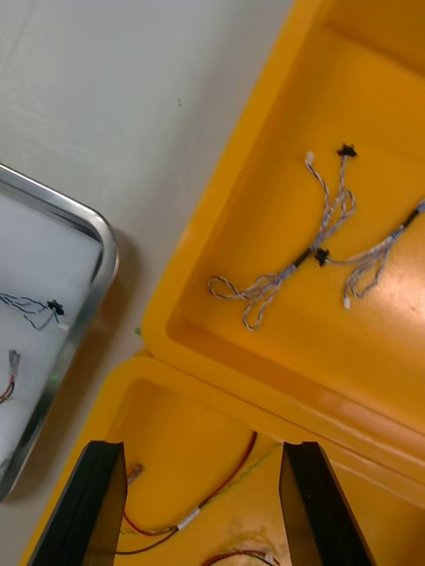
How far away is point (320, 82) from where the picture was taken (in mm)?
280

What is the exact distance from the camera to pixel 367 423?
256 mm

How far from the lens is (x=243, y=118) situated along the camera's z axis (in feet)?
0.721

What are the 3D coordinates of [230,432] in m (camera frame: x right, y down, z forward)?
(0.022, 0.126, 0.294)

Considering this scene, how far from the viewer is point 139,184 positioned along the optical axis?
0.939ft

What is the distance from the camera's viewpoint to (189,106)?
0.929ft

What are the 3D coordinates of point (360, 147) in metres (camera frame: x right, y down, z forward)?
(0.127, -0.111, 0.283)

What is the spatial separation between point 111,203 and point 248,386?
18.0 centimetres

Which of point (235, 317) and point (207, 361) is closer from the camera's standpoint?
point (207, 361)

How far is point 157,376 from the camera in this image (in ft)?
0.741

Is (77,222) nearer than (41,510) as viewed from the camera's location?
Yes

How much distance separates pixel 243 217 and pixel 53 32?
21.4 cm

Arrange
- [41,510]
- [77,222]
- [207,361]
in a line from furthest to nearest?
[41,510] → [77,222] → [207,361]

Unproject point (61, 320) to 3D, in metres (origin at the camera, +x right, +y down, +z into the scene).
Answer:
(-0.117, 0.031, 0.284)

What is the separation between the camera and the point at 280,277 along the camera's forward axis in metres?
0.287

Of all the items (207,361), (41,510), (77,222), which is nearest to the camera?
(207,361)

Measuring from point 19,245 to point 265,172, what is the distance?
0.685 feet

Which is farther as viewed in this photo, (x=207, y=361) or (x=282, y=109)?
(x=282, y=109)

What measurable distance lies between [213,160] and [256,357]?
6.50 inches

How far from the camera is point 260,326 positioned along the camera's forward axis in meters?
0.289

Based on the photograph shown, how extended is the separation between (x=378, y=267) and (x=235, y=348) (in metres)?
0.135

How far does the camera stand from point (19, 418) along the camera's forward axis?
28.7 cm
